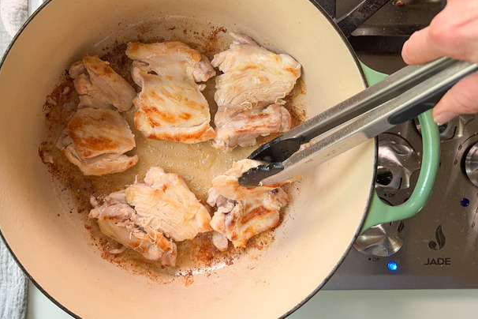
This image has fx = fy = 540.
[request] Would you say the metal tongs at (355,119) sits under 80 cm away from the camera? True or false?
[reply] True.
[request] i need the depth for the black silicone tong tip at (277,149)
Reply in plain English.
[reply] The black silicone tong tip at (277,149) sits 41.3 cm from the camera.
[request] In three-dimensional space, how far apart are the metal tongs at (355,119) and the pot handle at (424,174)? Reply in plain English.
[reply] The metal tongs at (355,119) and the pot handle at (424,174) are 6.2 cm apart.
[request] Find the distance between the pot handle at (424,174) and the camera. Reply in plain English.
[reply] The distance from the camera to the pot handle at (424,174) is 36.7 cm.
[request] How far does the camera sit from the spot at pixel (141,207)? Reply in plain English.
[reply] The spot at pixel (141,207) appears at a camera distance of 46.9 cm.
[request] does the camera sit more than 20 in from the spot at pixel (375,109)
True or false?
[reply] False.
